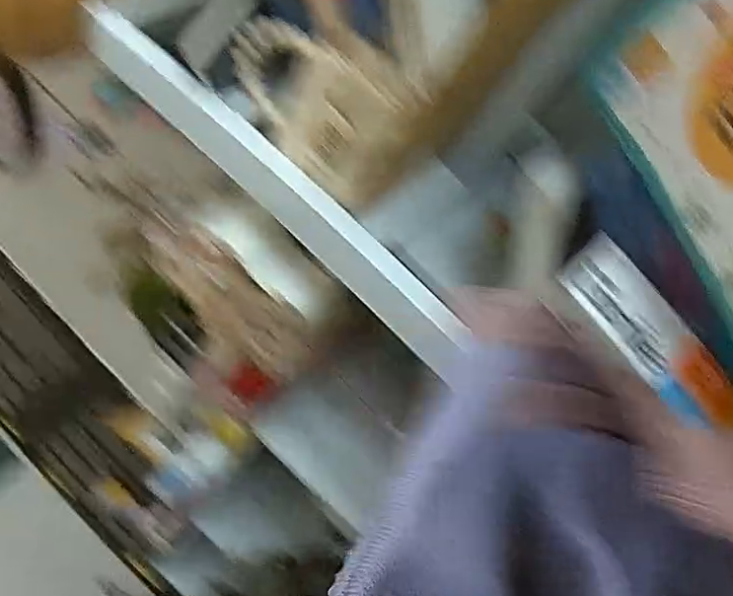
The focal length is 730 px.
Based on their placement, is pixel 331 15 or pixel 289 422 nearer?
pixel 331 15

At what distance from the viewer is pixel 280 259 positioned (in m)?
0.62

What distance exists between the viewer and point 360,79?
481 mm

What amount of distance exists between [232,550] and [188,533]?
346mm

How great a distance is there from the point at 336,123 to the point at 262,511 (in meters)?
0.89

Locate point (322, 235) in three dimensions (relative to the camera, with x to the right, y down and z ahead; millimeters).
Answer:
(-32, -46, 538)

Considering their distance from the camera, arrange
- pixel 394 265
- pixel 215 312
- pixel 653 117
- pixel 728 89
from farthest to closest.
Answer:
pixel 215 312
pixel 394 265
pixel 653 117
pixel 728 89

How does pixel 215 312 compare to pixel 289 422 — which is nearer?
pixel 215 312

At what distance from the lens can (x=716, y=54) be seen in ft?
1.15

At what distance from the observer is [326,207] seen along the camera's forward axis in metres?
0.53

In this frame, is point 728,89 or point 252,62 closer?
point 728,89

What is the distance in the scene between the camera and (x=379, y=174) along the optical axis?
1.654 feet

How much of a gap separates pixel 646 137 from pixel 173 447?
1225 millimetres

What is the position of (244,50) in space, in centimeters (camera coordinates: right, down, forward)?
(-9.1, -19.3, 54.1)

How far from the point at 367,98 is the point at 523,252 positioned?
0.479ft

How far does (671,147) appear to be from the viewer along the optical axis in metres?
0.40

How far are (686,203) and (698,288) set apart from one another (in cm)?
9.1

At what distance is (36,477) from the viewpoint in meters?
2.55

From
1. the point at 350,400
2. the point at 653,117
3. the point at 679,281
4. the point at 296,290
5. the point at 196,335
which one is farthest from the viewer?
the point at 196,335

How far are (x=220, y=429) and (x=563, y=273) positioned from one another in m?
0.62

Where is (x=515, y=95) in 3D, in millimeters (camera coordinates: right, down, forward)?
(110, -154, 531)

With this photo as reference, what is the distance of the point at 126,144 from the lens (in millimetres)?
876

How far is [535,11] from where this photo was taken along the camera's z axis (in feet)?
1.36
